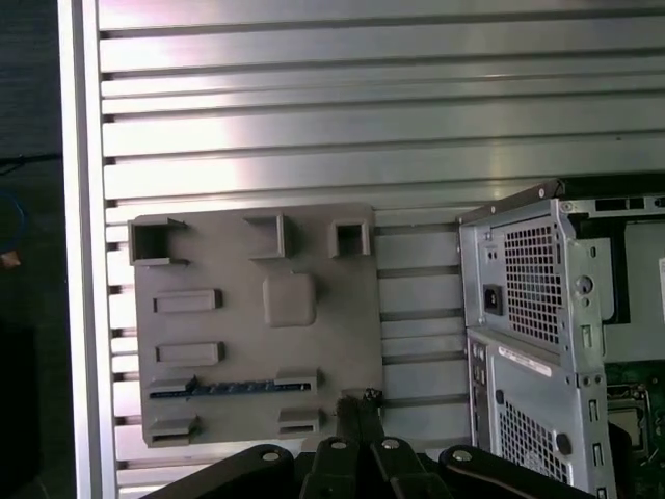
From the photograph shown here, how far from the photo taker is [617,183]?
215 millimetres

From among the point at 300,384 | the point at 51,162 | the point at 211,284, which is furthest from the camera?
the point at 51,162

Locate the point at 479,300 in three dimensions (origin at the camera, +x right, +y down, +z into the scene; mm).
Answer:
(132, 41, 367)

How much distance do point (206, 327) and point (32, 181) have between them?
1.151 m

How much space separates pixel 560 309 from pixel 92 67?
1.415 feet

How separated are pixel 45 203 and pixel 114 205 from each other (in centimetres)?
102.8

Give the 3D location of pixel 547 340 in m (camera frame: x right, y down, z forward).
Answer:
(0.138, 0.055, 0.262)

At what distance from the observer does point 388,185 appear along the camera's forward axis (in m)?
0.382

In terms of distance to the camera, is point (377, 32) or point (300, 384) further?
point (377, 32)

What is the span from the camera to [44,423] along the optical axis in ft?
3.797

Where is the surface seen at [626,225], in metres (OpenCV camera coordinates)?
(0.162, -0.016, 0.224)

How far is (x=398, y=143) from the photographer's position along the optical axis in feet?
1.255

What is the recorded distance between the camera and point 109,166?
0.377 meters

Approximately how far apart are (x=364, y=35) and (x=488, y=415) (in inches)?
13.83

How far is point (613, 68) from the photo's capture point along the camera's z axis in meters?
0.389

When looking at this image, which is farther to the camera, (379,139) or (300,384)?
(379,139)

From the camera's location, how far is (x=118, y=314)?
37.3cm

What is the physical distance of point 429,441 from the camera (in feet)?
1.230

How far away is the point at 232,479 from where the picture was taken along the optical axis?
0.305ft

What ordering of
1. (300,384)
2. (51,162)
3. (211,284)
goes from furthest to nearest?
(51,162), (211,284), (300,384)

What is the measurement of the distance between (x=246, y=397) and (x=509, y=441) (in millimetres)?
217

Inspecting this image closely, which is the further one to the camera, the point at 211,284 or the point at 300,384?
the point at 211,284

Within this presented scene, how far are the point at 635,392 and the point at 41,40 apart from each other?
1.610m
